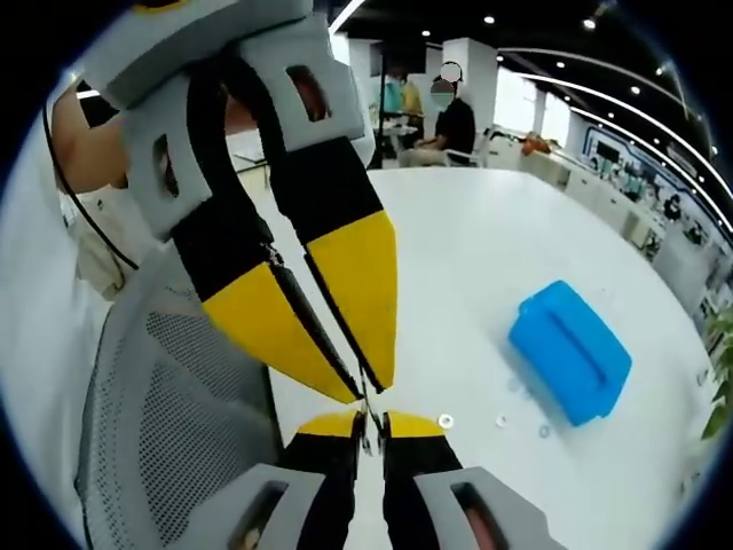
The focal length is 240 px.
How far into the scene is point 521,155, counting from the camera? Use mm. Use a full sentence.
Point 521,155 appears at a camera distance of 2146 mm.

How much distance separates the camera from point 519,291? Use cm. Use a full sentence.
Point 519,291 is at a depth of 31.4 cm.

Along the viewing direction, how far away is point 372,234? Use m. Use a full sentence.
Point 372,234 has a depth from the camera of 0.064 m.

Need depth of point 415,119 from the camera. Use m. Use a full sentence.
Point 415,119 lies at roughly 1.945 m from the camera.

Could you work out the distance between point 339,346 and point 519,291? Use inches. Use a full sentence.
The distance from point 339,346 to point 519,291 is 10.6 in.

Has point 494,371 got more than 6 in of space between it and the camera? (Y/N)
Y

